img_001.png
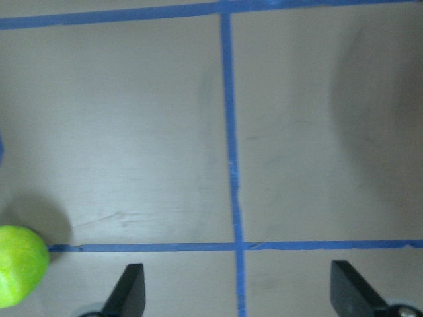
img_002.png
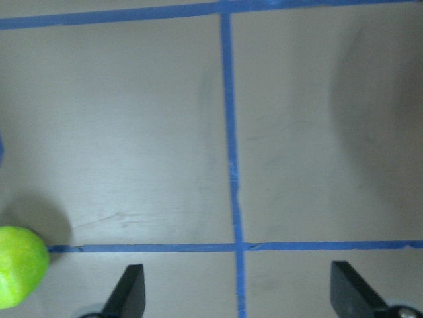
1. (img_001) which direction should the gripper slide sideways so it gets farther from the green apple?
right
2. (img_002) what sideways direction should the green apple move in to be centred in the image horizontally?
right
